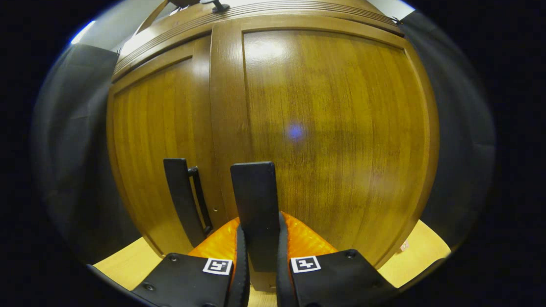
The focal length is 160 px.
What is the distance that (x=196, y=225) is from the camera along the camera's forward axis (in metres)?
0.133

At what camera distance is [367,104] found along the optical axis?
4.95 inches

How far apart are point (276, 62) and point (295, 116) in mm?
63

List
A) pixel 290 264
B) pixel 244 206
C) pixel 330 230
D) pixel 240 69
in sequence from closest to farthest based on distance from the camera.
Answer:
1. pixel 290 264
2. pixel 244 206
3. pixel 240 69
4. pixel 330 230

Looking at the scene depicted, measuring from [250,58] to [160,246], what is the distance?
15.92 inches

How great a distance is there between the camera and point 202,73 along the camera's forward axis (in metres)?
0.136

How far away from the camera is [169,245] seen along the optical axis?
20.1 cm

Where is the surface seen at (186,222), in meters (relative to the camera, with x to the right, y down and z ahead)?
(-0.089, 0.084, 0.132)

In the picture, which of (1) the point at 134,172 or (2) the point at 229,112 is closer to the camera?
(2) the point at 229,112

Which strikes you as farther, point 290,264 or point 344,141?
point 344,141

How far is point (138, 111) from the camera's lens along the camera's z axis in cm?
15.1

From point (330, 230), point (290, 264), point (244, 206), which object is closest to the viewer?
point (290, 264)

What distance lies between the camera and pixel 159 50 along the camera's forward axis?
0.428 feet

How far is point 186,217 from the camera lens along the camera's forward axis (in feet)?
0.430

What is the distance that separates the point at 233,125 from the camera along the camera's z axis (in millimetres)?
136

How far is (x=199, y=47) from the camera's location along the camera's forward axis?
13.1cm

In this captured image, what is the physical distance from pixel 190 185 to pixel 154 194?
11.2 cm

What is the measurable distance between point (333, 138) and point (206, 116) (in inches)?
4.86

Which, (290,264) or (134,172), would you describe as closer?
(290,264)

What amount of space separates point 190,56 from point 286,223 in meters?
0.226

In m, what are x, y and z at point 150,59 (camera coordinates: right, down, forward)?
(-0.177, -0.159, 0.135)

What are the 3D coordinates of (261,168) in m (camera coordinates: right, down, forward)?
(-0.007, 0.011, 0.101)

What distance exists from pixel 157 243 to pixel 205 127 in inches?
12.09
